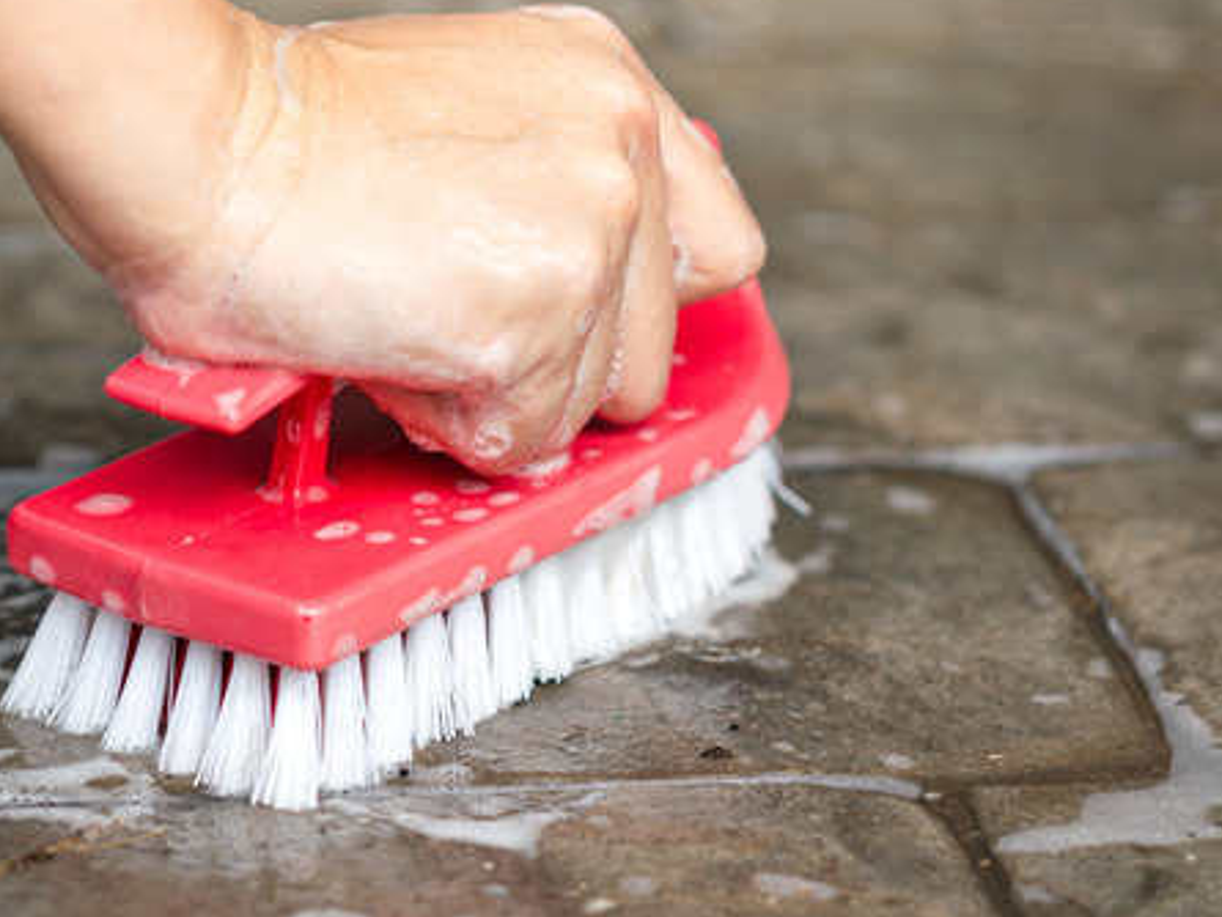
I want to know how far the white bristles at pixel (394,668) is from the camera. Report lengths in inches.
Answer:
20.8 inches.
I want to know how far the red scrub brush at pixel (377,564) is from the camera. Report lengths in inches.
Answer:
20.4 inches.
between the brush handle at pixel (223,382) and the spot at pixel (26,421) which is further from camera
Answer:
The spot at pixel (26,421).
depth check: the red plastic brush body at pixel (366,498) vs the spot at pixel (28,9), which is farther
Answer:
The red plastic brush body at pixel (366,498).
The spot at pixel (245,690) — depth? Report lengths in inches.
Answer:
20.5 inches.
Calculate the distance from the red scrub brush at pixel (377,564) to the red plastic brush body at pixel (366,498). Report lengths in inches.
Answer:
1.0 inches.
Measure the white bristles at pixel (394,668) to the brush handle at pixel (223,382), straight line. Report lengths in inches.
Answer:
2.2 inches.
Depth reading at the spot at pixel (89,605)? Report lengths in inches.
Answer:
21.2 inches.
